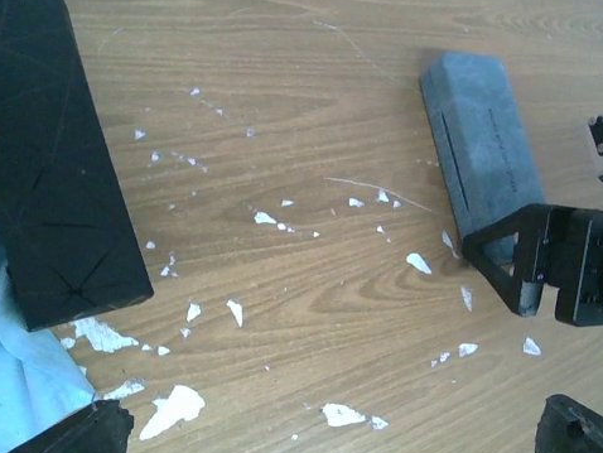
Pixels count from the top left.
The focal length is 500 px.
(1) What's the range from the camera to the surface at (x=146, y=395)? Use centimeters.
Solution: 24.5 centimeters.
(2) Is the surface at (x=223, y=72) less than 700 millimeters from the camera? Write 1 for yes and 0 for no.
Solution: 1
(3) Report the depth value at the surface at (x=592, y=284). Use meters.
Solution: 0.262 meters.
